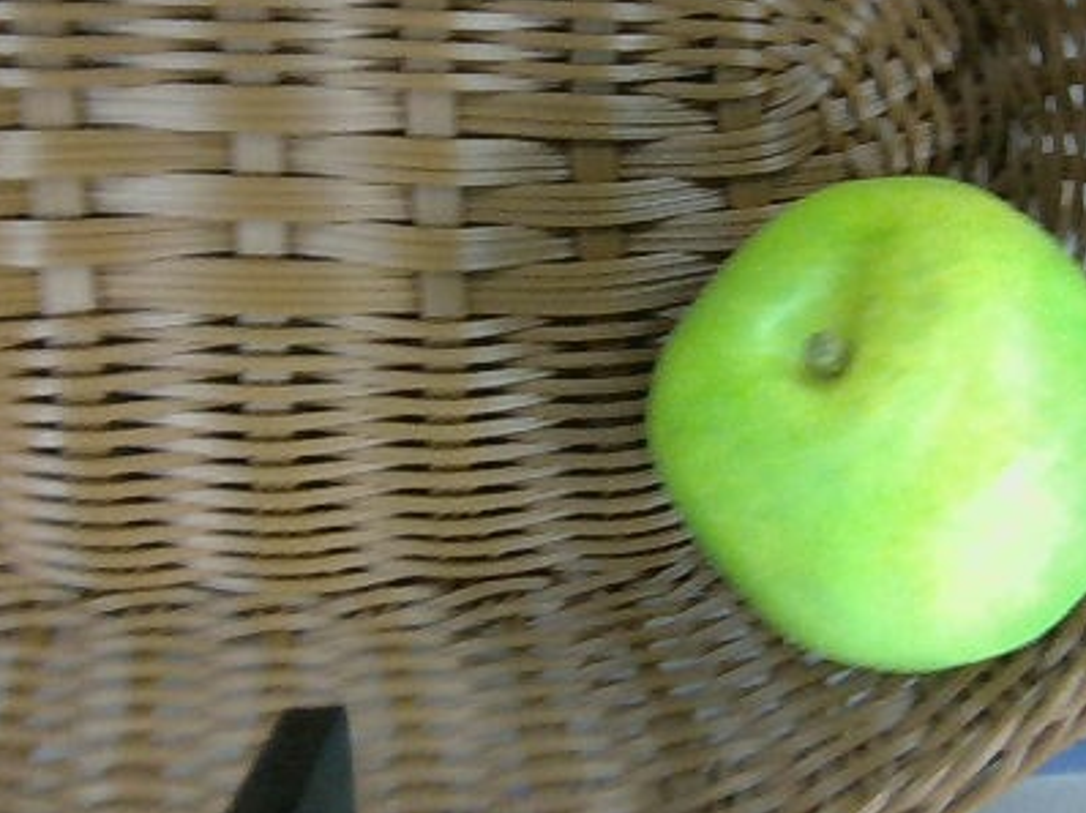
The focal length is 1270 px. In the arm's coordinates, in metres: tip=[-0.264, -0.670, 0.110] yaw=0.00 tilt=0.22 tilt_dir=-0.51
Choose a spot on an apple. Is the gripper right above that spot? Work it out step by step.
Apple: at (907, 336)
Spot straight below the gripper: (593, 439)
Gap right in the picture ≈ 0.042 m
Gap up in the picture ≈ 0.036 m
Picture right, in the arm's axes = (cos(yaw), sin(yaw)) = (cos(0.00), sin(0.00)) = (1.000, 0.000)
Picture up, in the arm's axes = (-sin(yaw), cos(yaw)) = (0.000, 1.000)
Move = gap right × picture right + gap up × picture up = 0.042 × (1.000, 0.000) + 0.036 × (0.000, 1.000) = (0.042, 0.036) m
New position = tip + move = (-0.264, -0.670) + (0.042, 0.036) = (-0.222, -0.634) m
Length of the move = √(0.042² + 0.036²) = 0.055 m
Lined up (within 0.02 m)? 0.055 ≥ 0.02, so no
